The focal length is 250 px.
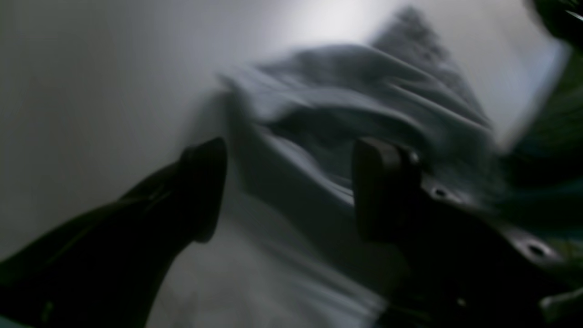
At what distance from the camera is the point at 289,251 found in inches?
8.16

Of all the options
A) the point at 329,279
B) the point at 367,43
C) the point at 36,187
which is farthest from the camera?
the point at 367,43

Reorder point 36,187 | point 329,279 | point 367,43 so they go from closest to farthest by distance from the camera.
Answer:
1. point 36,187
2. point 329,279
3. point 367,43

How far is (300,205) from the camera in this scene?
219 mm

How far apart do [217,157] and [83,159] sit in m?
0.129

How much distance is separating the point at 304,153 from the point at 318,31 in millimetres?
154

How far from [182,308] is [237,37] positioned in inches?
8.97

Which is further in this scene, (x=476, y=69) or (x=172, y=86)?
(x=476, y=69)

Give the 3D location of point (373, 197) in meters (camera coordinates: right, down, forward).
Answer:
(0.026, 0.011, 0.084)

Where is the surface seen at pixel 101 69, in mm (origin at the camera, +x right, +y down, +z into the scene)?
(-142, -71, 179)

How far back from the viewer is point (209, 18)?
0.223m

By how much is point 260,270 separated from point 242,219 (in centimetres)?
4.2

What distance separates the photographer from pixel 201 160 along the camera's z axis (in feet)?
0.286

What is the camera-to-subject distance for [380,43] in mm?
308

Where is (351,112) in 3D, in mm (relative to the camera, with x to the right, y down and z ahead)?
(51, -50, 231)

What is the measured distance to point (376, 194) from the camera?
0.082m

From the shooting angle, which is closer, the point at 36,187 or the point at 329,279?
the point at 36,187

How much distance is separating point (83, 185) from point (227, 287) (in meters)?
0.120

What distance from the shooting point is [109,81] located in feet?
0.589

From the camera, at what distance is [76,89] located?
170 millimetres

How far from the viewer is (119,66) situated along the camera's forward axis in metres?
0.184

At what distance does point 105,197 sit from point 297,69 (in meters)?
0.188

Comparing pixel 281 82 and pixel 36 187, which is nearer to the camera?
pixel 36 187
